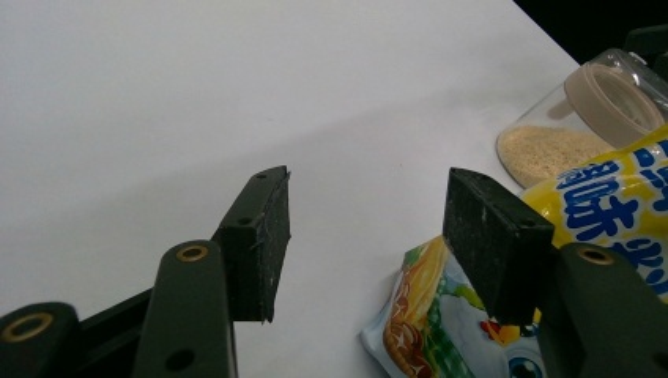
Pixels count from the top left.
range offset the pouch at x=599, y=213 behind pixel x=624, y=270: 5.4 cm.
viewer distance to pixel x=148, y=163: 19.0 cm.
pixel x=289, y=87 depth: 26.1 cm.
foreground pick, pixel x=100, y=60 vs pixel x=651, y=248: Pixel x=651, y=248.
pixel x=100, y=317 z-depth: 6.5 cm.
camera-to-pixel x=122, y=285 distance: 15.5 cm.
